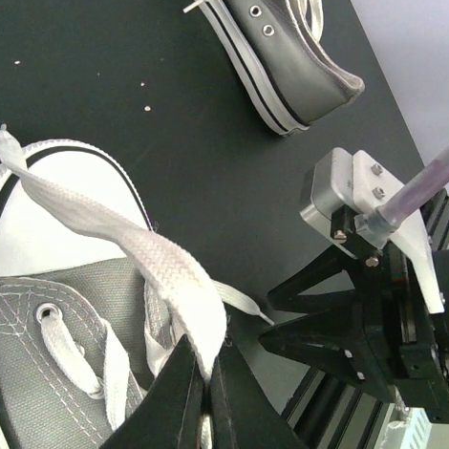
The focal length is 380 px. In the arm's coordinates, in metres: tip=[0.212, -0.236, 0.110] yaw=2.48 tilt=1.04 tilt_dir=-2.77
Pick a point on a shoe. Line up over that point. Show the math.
Shoe: pixel (294, 85)
Going straight down, the gripper lands at: (107, 356)
Offset right in the picture ≈ 0.140 m
Offset up in the picture ≈ 0.209 m
Picture right, in the arm's axes = (cos(yaw), sin(yaw)) = (cos(2.48), sin(2.48)) = (-0.789, 0.614)
Picture up, in the arm's axes = (-sin(yaw), cos(yaw)) = (-0.614, -0.789)
Move = offset right · picture right + offset up · picture up = 0.140 · (-0.789, 0.614) + 0.209 · (-0.614, -0.789) = (-0.239, -0.079) m
Target = tip + move = (0.212, -0.236) + (-0.239, -0.079) = (-0.027, -0.315) m
Length of the move = √((-0.239)² + (-0.079)²) = 0.252 m
Lined up before moving (within 0.02 m)? 0.252 ≥ 0.02, so no
